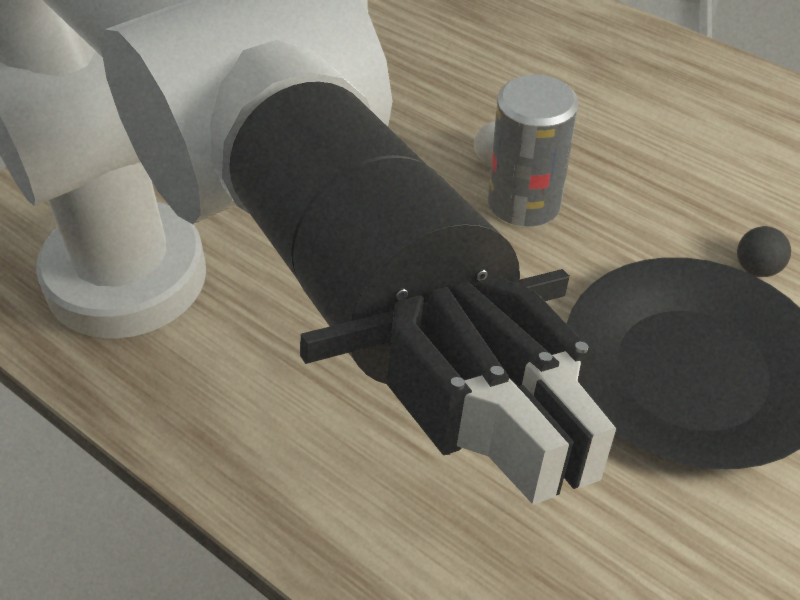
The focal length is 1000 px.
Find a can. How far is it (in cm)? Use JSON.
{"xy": [531, 149], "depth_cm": 81.7}
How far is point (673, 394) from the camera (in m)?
0.77
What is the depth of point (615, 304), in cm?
81.4
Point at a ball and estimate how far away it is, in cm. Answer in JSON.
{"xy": [764, 251], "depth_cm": 82.0}
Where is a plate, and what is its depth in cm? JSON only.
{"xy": [694, 361], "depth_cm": 78.6}
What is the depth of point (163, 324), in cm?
80.7
